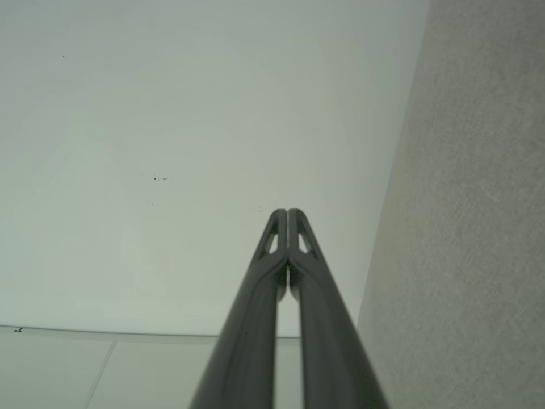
Prompt: Depth-wise, pixel (x=34, y=165) or pixel (x=147, y=66): which comes first?
Response: pixel (x=147, y=66)

Prompt: When you look at this photo, can you tell me which of the two, pixel (x=42, y=221) or pixel (x=318, y=65), is positioned farther away from the camera that took it?
Response: pixel (x=42, y=221)

Prompt: Could you estimate how far pixel (x=205, y=259) is from the camera?
Response: about 81.4 cm

Prompt: Depth reading at pixel (x=240, y=143)?
Response: about 62.1 cm

Prompt: Now find how far pixel (x=42, y=221) is from pixel (x=34, y=165).
Response: about 17.4 cm

